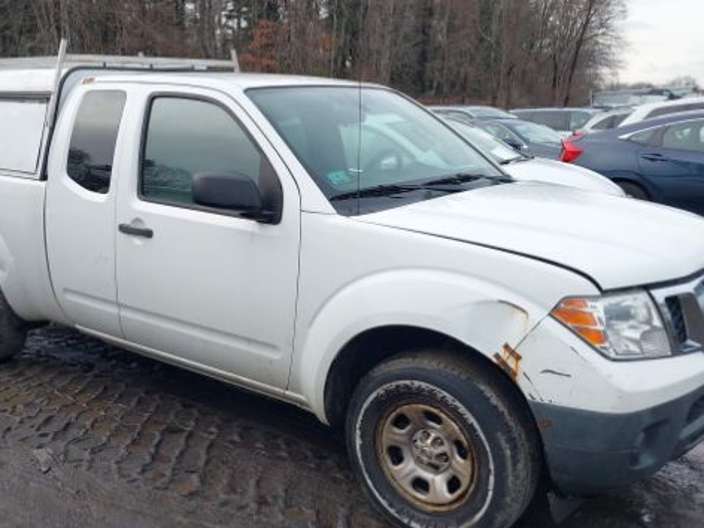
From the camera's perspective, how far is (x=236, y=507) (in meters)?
3.37

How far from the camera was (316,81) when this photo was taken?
14.0 ft

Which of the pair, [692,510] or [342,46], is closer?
[692,510]

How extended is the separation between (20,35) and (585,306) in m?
31.1

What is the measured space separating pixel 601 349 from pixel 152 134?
2.50 metres

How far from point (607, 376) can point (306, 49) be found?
44.4ft

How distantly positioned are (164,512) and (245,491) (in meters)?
0.39

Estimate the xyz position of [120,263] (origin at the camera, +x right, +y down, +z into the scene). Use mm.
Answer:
(-1230, -4, 3946)

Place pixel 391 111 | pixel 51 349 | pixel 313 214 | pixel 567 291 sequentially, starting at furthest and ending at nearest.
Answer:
pixel 51 349 > pixel 391 111 > pixel 313 214 > pixel 567 291

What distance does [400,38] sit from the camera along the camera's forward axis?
1219 inches

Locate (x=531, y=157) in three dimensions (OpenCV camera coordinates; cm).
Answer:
(202, -120, 873)

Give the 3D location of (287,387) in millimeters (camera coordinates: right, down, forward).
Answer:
(-303, 574, 3489)

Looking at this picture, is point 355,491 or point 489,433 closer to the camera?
point 489,433

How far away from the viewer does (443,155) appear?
13.7 ft

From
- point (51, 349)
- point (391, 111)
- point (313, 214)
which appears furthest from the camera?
point (51, 349)

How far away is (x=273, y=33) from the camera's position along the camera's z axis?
2307 centimetres

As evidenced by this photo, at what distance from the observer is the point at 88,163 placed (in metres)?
4.15

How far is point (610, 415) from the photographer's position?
2.63 m

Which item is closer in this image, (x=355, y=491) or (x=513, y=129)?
(x=355, y=491)

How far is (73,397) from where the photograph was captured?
15.0 ft

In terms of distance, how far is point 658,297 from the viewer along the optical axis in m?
2.79

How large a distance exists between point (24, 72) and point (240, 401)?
96.8 inches

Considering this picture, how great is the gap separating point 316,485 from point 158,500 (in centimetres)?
75
